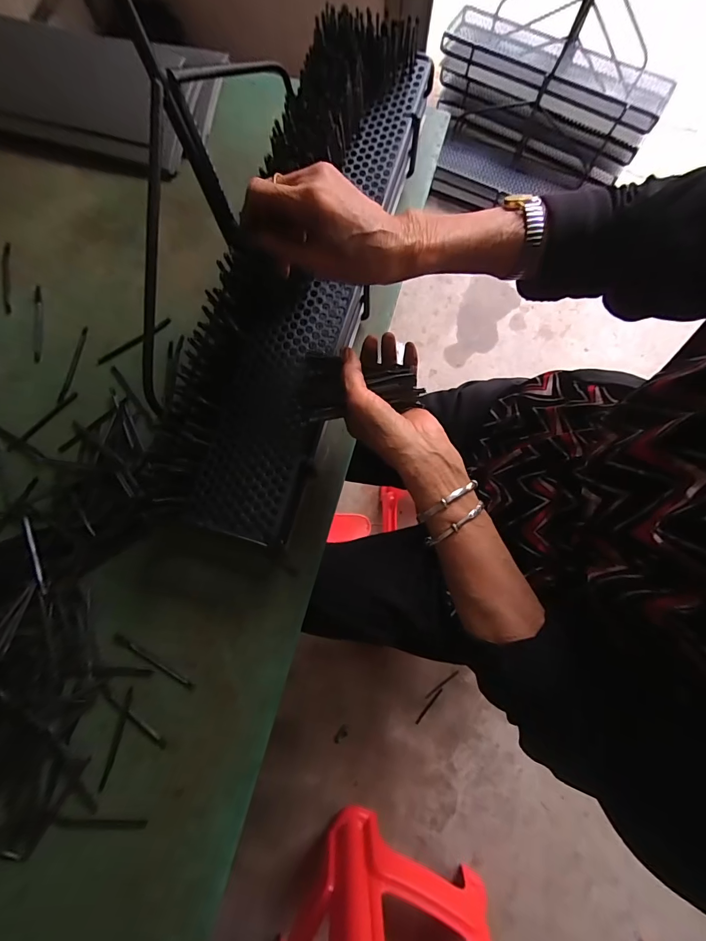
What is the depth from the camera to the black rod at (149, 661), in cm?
41.5
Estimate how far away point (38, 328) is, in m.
0.498
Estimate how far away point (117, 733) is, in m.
0.397
